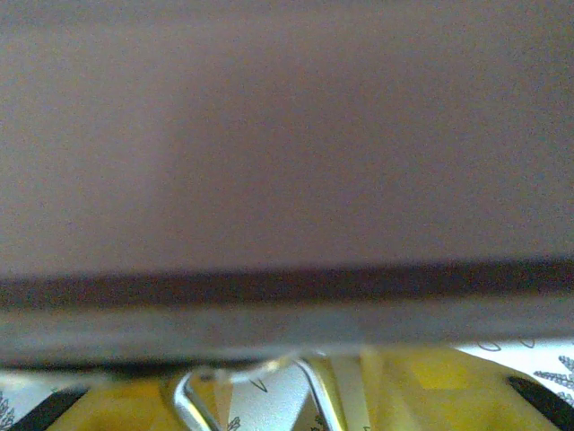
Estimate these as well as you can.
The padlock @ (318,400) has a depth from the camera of 9.3 centimeters.
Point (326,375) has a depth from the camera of 9.4 centimeters.
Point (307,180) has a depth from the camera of 10.8 centimeters.
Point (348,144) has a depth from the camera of 11.2 centimeters.
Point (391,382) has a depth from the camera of 6.6 centimeters.
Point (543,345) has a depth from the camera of 9.4 centimeters.
